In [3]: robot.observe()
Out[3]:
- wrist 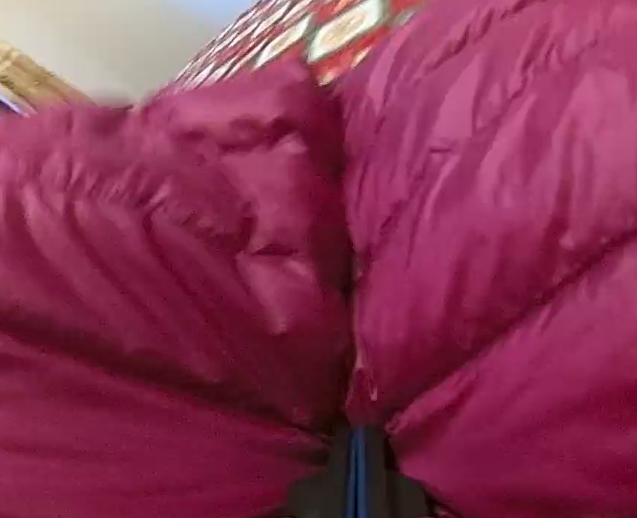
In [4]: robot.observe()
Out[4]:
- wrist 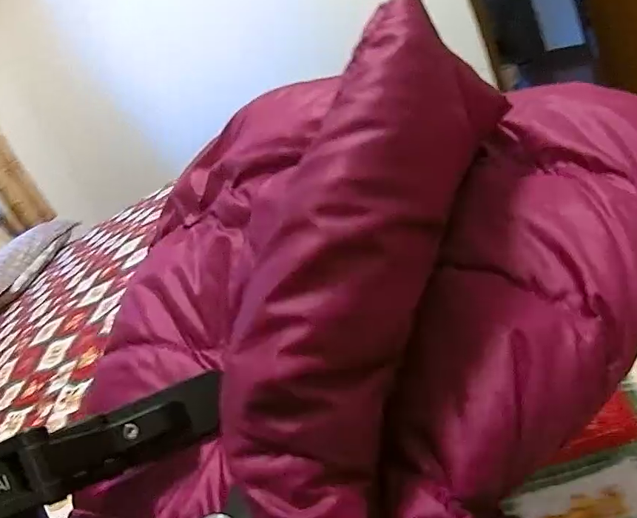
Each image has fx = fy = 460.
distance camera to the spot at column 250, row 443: 0.069 metres
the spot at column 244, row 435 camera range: 0.069 metres
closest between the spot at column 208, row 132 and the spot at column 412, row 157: the spot at column 412, row 157
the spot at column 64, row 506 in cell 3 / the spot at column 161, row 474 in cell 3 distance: 0.024 metres
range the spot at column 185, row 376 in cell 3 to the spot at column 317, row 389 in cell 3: 0.036 metres
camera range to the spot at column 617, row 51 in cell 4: 1.970 metres
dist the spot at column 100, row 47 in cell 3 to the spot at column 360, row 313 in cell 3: 1.835 metres
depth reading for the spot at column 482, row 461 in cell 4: 0.071 metres
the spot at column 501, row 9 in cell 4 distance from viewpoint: 2.170 metres
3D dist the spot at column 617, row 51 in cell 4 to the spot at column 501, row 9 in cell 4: 0.708 metres
